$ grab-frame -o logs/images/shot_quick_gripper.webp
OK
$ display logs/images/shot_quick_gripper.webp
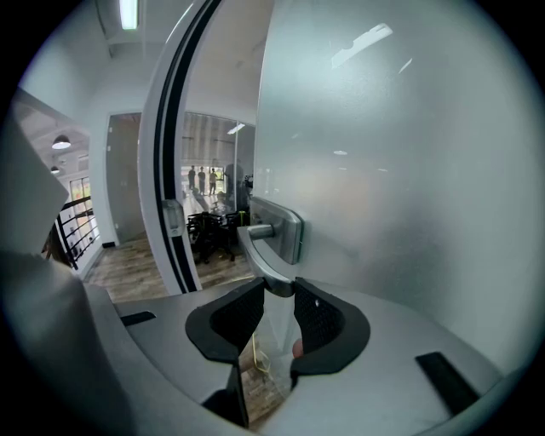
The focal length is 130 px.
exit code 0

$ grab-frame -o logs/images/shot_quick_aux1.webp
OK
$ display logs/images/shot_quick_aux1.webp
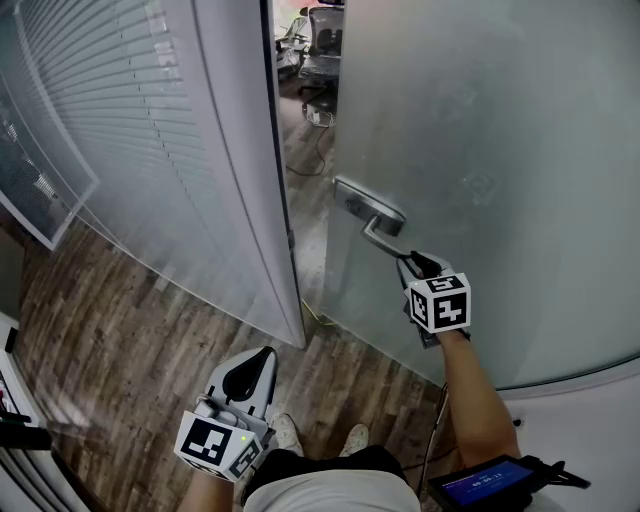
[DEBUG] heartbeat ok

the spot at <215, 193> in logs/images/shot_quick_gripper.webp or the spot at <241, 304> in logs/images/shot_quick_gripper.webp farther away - the spot at <215, 193> in logs/images/shot_quick_gripper.webp
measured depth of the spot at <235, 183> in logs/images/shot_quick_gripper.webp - 2.49 m
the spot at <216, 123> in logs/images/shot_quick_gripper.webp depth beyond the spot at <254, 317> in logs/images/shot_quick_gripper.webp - 1.87 m
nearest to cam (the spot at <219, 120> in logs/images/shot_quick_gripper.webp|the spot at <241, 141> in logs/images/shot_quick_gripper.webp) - the spot at <219, 120> in logs/images/shot_quick_gripper.webp
